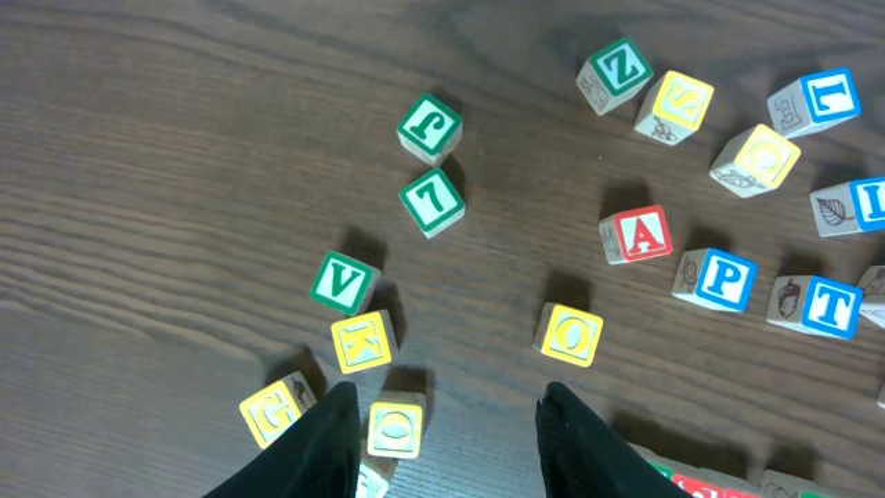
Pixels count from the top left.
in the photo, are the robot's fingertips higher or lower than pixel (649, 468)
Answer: higher
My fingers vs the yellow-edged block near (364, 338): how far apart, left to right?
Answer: 4.7 cm to the left
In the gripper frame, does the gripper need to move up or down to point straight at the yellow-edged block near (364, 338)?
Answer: down
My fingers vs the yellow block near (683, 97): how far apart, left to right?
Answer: 14.3 cm to the right
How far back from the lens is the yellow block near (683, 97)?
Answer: 26.8 cm
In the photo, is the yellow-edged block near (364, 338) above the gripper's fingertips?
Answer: yes
